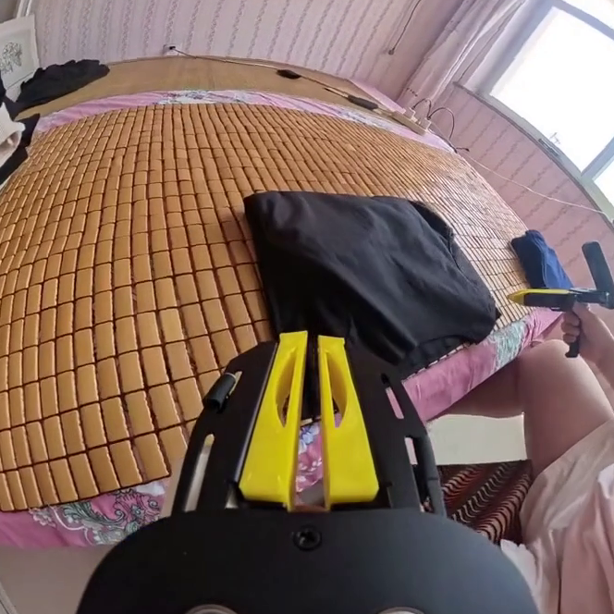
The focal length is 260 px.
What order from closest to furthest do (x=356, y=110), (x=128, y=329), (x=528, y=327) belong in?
1. (x=128, y=329)
2. (x=528, y=327)
3. (x=356, y=110)

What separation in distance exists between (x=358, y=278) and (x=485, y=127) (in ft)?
6.698

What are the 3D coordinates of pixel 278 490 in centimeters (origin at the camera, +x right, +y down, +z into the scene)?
(-0.8, 4.7, 5.6)

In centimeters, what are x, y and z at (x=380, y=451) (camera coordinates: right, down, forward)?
(2.1, 4.1, 6.5)

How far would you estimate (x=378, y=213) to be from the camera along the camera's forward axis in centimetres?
41.4

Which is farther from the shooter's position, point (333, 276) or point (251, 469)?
point (333, 276)

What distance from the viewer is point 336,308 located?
304 millimetres

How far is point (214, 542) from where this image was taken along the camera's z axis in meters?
0.039

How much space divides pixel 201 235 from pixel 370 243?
0.235 metres

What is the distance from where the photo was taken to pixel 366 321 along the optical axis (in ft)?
0.997

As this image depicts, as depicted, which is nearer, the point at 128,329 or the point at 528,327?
the point at 128,329

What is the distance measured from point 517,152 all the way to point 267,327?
79.50 inches

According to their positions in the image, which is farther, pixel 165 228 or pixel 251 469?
pixel 165 228

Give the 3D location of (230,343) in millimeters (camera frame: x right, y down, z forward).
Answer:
(-82, 38, 270)

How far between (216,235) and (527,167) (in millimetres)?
1957

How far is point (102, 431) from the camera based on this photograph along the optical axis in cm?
17.9

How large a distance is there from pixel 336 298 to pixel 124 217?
32.2 cm

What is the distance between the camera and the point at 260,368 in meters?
0.096

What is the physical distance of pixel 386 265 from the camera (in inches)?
14.06

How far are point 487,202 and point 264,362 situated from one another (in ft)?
3.869

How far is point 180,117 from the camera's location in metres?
0.530

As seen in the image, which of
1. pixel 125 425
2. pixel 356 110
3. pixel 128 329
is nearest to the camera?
pixel 125 425

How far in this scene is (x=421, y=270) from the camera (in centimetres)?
38.1
